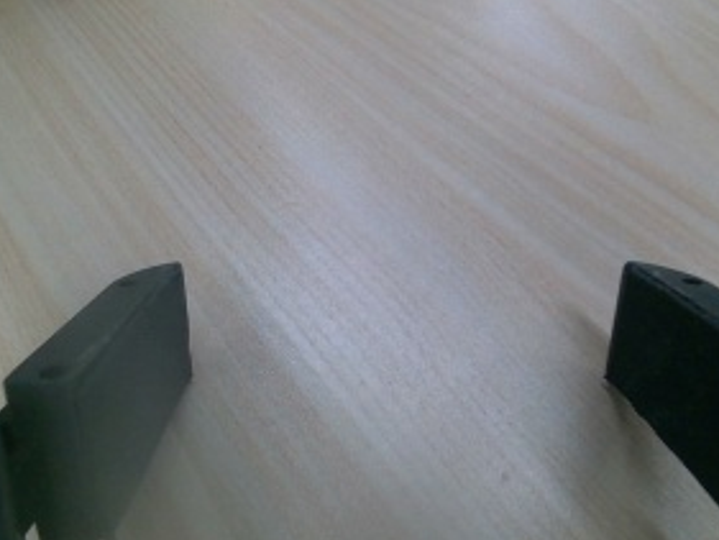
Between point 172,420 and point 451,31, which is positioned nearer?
point 172,420

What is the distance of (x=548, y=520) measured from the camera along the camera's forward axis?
0.093 meters

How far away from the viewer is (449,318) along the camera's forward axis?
0.361 feet

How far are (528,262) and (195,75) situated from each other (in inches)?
3.71

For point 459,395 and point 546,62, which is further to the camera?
point 546,62

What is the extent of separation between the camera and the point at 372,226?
0.120 metres

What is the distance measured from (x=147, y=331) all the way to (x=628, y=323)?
7.0cm

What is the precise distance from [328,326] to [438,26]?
9.2 cm

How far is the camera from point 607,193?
124mm

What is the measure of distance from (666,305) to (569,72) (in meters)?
0.087

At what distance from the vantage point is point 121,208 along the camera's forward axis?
122 millimetres

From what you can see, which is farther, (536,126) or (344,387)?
(536,126)

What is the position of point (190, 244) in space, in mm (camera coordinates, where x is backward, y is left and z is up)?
(-117, 36, 5)

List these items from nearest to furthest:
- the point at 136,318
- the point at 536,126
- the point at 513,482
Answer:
the point at 136,318 → the point at 513,482 → the point at 536,126

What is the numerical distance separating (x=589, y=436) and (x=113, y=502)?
78 mm

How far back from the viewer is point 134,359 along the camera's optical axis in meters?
0.074

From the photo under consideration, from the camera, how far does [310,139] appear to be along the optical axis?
131mm

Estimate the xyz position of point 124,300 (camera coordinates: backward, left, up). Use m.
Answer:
(-0.076, 0.032, -0.004)

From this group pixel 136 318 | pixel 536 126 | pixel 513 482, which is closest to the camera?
pixel 136 318

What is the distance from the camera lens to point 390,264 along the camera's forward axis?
11.5 cm

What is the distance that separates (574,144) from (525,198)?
0.067ft

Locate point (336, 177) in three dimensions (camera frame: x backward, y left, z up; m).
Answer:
(-0.126, 0.005, 0.021)

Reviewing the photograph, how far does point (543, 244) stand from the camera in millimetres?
118
